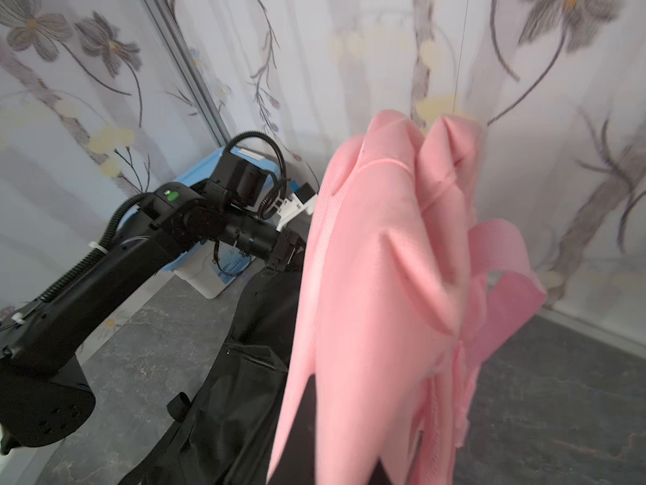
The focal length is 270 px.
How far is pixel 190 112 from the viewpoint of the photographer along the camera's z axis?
0.72 meters

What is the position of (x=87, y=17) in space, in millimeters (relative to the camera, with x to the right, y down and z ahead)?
(-449, -399, 518)

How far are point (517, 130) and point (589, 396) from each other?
37.2cm

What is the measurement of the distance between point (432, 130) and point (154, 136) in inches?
29.54

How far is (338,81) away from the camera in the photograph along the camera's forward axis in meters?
0.47

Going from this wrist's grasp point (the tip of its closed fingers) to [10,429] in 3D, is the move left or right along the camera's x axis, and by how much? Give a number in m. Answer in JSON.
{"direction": "left", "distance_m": 0.293}

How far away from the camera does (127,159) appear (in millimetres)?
646

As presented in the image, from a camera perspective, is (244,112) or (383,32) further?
(244,112)

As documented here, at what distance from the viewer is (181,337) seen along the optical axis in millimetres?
636

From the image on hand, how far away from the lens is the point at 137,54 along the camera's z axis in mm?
595

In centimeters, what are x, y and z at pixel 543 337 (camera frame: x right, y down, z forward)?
(37.0, 14.8, 45.4)

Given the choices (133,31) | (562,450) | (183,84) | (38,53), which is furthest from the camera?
(183,84)

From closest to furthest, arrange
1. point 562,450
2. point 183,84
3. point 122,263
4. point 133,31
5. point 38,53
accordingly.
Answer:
point 122,263, point 562,450, point 38,53, point 133,31, point 183,84

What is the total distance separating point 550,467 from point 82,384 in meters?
0.58

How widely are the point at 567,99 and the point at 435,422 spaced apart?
390 millimetres

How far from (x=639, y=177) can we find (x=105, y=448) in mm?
929

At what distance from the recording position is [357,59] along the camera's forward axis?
0.42 metres

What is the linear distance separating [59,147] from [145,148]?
0.15 metres

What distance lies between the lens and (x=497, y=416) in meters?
0.41

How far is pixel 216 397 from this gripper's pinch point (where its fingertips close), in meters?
0.04

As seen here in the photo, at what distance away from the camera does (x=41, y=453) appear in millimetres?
555

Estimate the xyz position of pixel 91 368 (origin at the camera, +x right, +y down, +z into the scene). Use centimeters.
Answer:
(-53.6, 27.2, 64.8)

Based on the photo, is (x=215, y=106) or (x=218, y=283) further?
(x=215, y=106)

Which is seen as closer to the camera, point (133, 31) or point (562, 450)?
point (562, 450)

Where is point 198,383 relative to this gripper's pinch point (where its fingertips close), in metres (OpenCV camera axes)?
(-0.253, 0.215, 0.463)

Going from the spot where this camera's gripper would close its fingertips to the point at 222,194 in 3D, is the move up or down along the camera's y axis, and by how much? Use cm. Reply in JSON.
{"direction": "up", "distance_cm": 11.6}

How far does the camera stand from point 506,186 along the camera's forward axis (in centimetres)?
41.9
